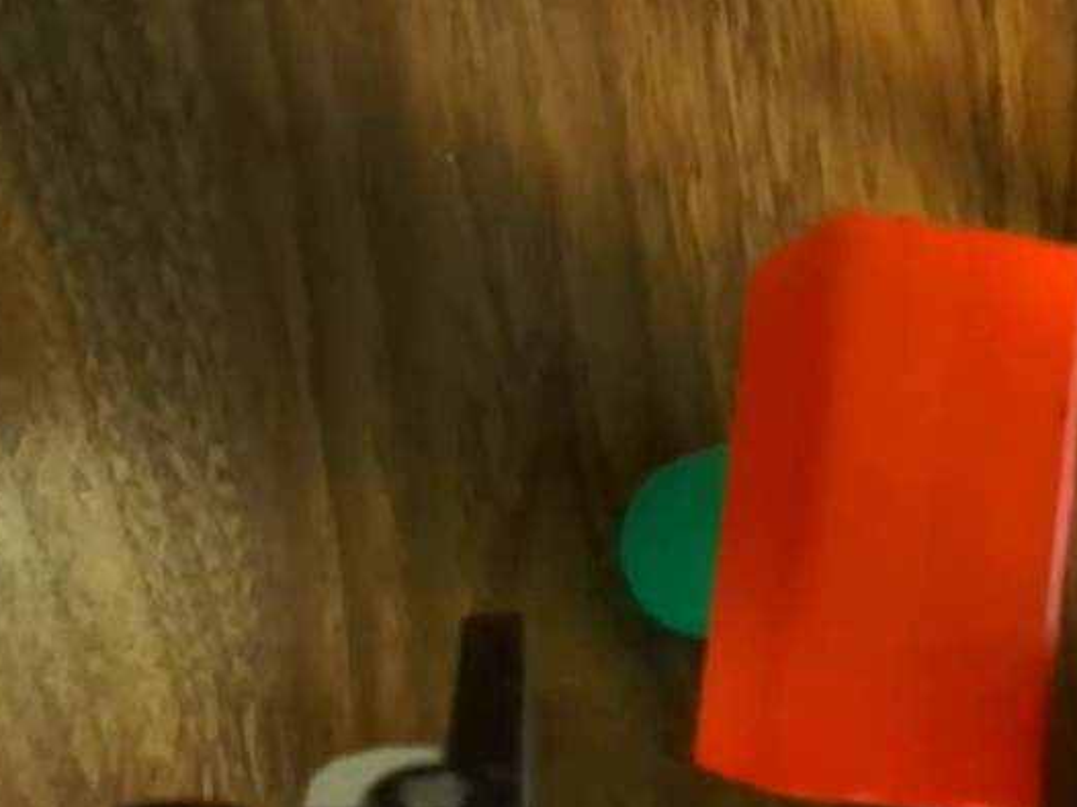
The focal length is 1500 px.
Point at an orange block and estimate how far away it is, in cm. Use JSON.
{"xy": [895, 517], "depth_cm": 15.2}
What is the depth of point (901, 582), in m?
0.15
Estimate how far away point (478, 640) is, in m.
0.15
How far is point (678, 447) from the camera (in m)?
0.24
